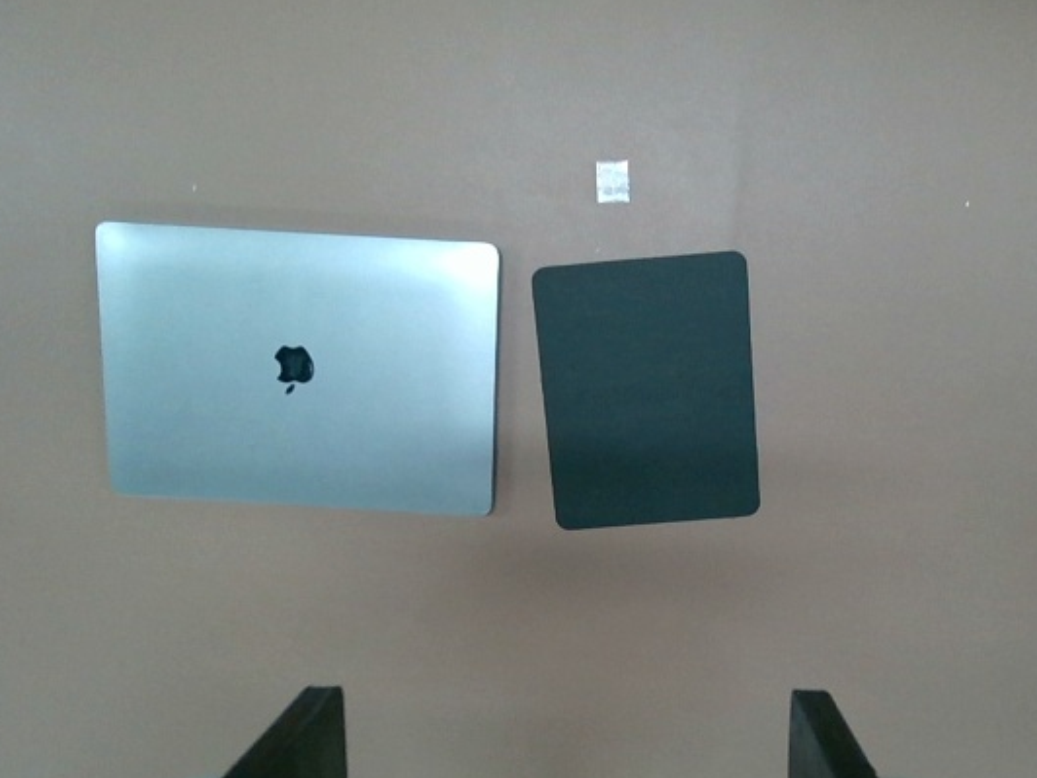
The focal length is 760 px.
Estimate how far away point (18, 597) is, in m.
0.622
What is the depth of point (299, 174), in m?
0.563
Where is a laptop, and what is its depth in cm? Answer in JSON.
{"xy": [287, 365], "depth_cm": 57.5}
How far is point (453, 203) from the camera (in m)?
0.566
